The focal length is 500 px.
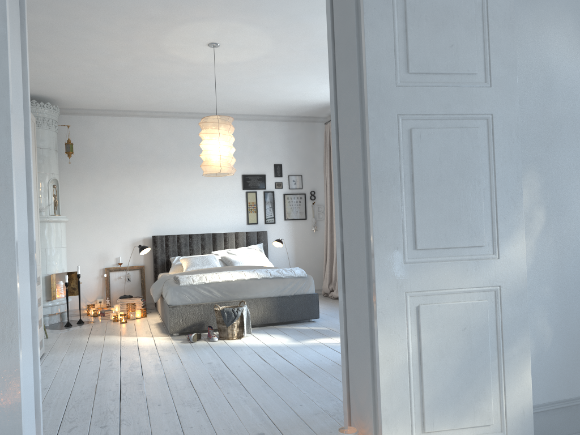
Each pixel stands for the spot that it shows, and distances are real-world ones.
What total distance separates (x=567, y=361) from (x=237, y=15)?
3.42 metres

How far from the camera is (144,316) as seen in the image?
6460mm

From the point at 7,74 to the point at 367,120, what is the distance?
128 centimetres

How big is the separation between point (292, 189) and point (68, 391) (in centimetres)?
502

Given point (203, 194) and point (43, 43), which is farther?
point (203, 194)

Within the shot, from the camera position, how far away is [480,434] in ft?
6.81

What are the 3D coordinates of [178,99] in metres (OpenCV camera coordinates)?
(-1.47, -1.67, 6.62)

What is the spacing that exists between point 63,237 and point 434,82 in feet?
18.2

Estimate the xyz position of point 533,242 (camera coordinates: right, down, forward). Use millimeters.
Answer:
(1137, 72, 2347)

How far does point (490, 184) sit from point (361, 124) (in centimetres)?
60

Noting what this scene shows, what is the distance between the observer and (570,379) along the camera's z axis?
7.88ft

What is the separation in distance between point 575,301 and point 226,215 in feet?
18.6

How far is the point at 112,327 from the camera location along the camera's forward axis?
19.1 ft

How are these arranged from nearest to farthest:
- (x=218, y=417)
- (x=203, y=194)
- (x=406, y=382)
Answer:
(x=406, y=382), (x=218, y=417), (x=203, y=194)

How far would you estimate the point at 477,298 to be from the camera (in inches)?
82.0

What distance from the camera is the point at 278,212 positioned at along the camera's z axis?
308 inches

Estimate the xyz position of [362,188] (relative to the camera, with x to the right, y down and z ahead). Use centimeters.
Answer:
(30, -16, 208)

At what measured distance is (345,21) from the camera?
2173 millimetres

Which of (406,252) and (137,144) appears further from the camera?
(137,144)

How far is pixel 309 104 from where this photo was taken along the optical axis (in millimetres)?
7149

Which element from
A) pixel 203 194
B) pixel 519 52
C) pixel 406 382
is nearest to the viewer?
pixel 406 382

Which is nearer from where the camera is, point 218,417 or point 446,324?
point 446,324

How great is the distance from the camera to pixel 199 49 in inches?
191
